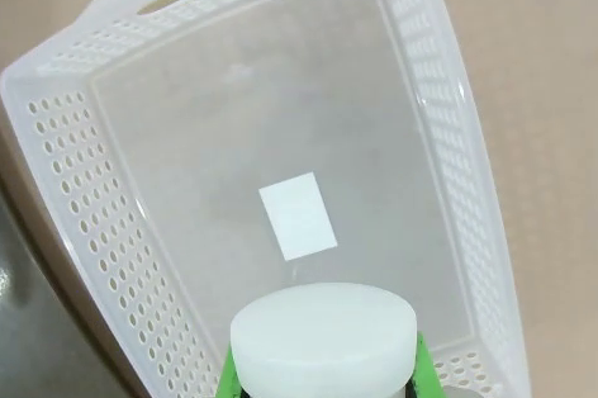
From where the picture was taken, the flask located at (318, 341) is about 121 millimetres away.
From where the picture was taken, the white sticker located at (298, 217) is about 282 millimetres away.
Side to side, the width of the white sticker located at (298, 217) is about 36 millimetres.
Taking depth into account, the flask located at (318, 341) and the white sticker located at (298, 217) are 169 millimetres apart.
